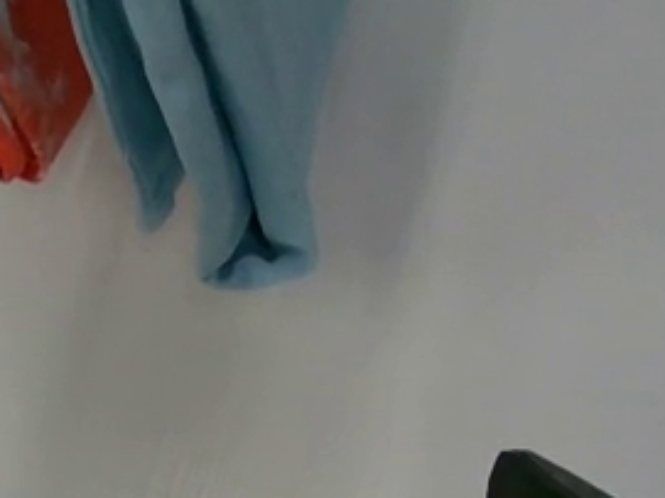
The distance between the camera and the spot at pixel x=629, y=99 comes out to 50.0cm.
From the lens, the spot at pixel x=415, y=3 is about 52.1cm away.
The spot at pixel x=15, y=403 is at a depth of 47.3cm.
